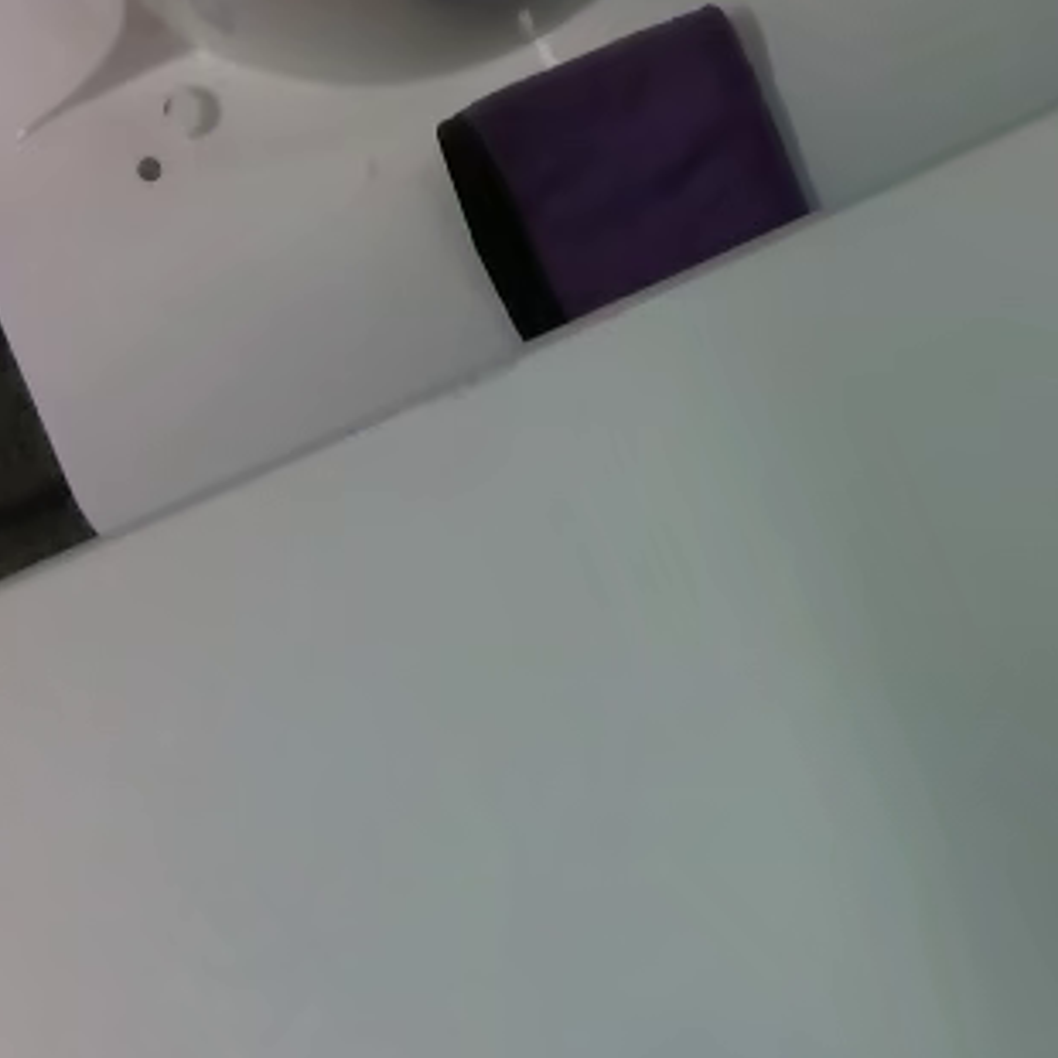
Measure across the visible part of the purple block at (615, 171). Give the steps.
True size ≈ 11.1 cm
Endpoints: (474, 233), (768, 105)
Apparent size = √((768 − 474)² + (233 − 105)²) = 321 px
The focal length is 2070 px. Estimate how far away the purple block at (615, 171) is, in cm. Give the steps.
Depth = focal length × true size ÷ apparent size = 2070 × 11.1 ÷ 321 = 71.6 cm
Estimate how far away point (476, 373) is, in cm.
19.6
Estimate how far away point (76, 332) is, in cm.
76.4
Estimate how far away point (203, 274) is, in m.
0.76
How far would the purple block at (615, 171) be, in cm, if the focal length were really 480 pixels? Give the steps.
Depth = focal length × true size ÷ apparent size = 480 × 11.1 ÷ 321 = 16.6 cm
